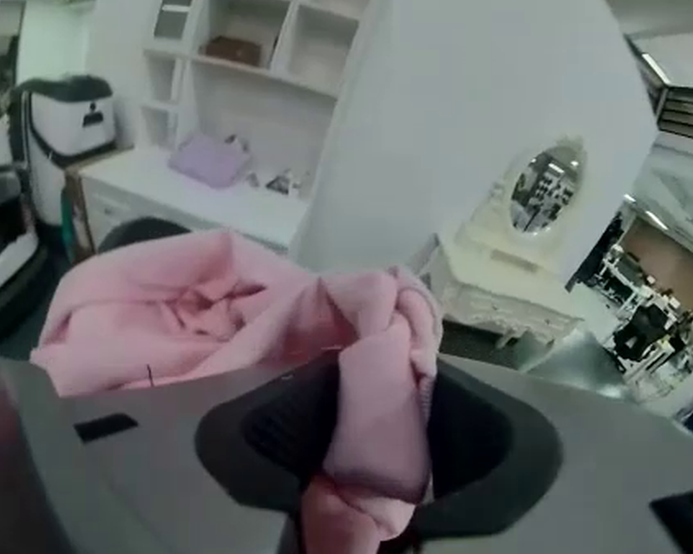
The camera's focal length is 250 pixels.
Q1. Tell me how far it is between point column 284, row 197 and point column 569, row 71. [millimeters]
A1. About 1678 millimeters apart.

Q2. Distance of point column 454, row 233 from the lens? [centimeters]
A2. Approximately 138.6 centimeters.

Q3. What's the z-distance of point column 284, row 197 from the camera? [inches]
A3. Roughly 45.2 inches.

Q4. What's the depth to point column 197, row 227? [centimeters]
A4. Point column 197, row 227 sits about 88.2 centimeters away.

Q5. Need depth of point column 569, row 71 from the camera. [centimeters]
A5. The depth is 70.8 centimeters.

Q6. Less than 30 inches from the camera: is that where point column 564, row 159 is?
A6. no

